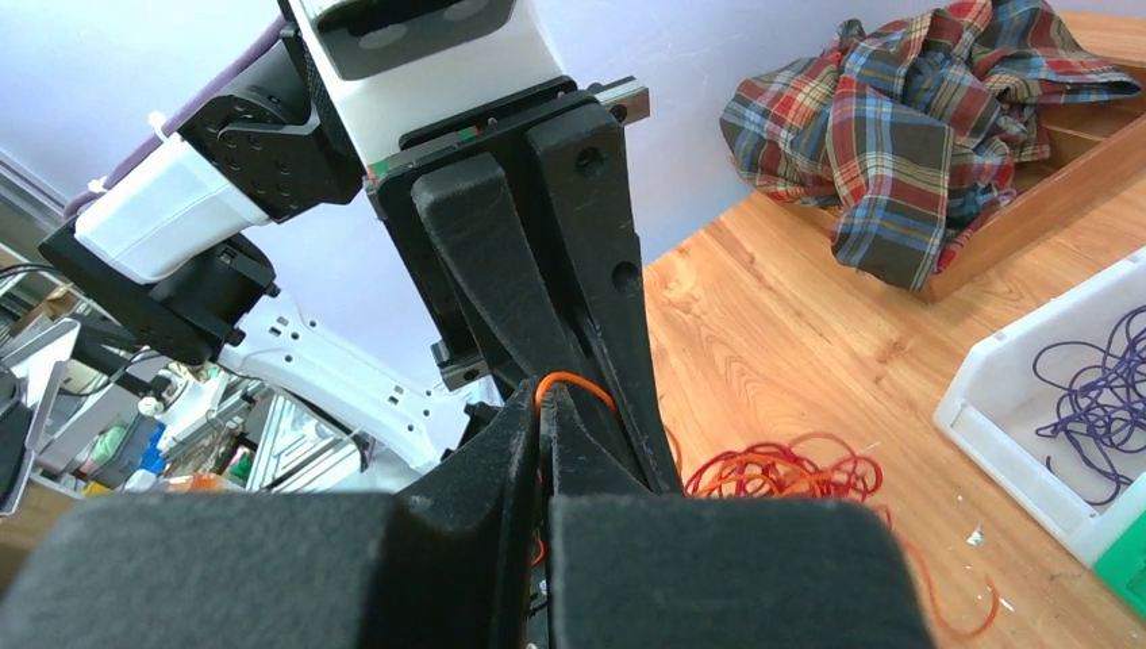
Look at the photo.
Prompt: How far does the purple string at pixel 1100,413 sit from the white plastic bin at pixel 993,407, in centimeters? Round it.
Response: I'd say 6 cm.

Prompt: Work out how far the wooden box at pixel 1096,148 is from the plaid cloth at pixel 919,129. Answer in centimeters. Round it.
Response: 13 cm or so.

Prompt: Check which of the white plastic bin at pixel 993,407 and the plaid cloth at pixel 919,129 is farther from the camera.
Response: The plaid cloth lies farther out.

